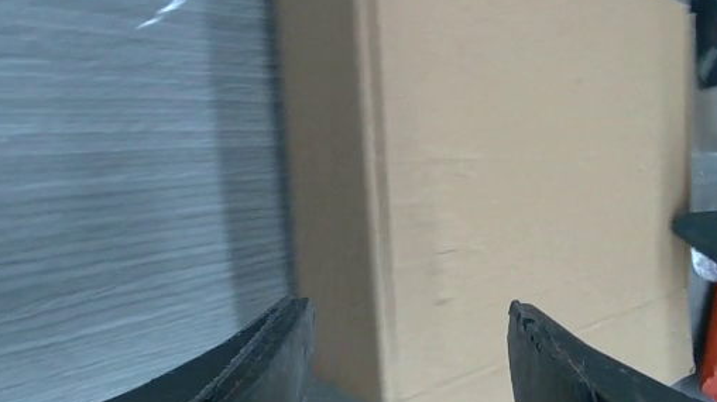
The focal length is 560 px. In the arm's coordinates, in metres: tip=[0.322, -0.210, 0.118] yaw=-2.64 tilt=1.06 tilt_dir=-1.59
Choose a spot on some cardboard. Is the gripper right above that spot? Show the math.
Cardboard: pixel (487, 89)
Spot straight below the gripper: (243, 284)
Error right in the picture ~ 0.075 m
Error up in the picture ~ 0.080 m
Picture right, in the arm's axes = (cos(yaw), sin(yaw)) = (cos(-2.64), sin(-2.64)) = (-0.877, -0.481)
Picture up, in the arm's axes = (-sin(yaw), cos(yaw)) = (0.481, -0.877)
Move = error right * picture right + error up * picture up = 0.075 * (-0.877, -0.481) + 0.080 * (0.481, -0.877) = (-0.027, -0.106) m
Goal = tip + move = (0.322, -0.210) + (-0.027, -0.106) = (0.295, -0.316) m
Length of the move = sqrt((-0.027)**2 + (-0.106)**2) = 0.109 m
Lined up (within 0.02 m)? 0.109 >= 0.02, so no
